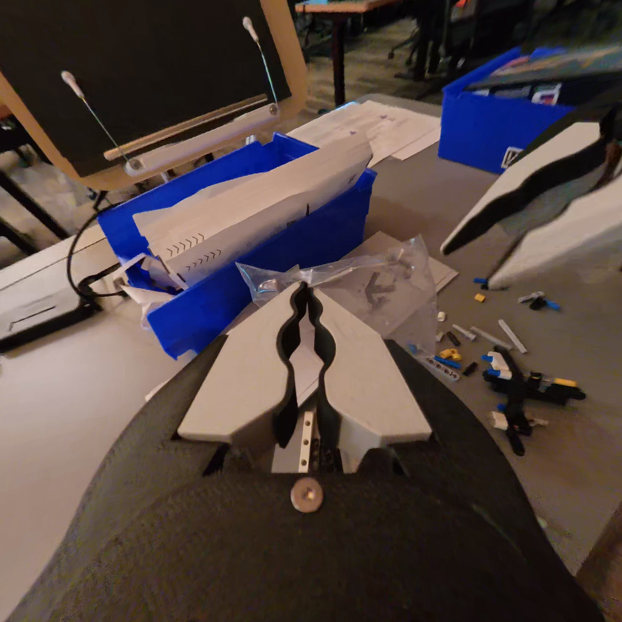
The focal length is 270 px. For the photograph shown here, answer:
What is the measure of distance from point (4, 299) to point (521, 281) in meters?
0.74

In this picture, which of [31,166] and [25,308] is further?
[31,166]

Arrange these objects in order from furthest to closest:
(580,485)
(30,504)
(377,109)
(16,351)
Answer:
(377,109) → (16,351) → (30,504) → (580,485)

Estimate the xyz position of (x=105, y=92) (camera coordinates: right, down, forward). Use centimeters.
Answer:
(-22.4, -23.9, 29.5)

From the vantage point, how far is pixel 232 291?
275mm

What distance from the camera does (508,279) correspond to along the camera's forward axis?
134mm

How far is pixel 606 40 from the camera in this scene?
239.9cm

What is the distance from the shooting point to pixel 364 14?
5.674 feet

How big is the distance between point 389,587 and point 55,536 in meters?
0.34

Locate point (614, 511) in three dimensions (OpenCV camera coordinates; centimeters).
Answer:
(21.4, 14.1, 18.7)

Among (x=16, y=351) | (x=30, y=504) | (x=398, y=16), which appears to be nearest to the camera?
(x=30, y=504)

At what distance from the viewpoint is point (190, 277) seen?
24.5 cm

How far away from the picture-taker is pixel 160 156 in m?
0.33

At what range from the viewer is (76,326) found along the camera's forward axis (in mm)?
375

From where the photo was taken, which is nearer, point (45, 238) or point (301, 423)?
point (301, 423)

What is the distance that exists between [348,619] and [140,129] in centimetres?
43.0

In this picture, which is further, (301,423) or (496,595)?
(301,423)

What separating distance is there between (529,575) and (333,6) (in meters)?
2.62

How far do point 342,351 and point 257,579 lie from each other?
0.06 m

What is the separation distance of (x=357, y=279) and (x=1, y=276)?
0.65 meters

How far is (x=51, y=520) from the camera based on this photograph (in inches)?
9.38

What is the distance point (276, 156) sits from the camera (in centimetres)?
42.8

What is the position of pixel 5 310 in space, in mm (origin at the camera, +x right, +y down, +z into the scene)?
(-471, -2, 417)
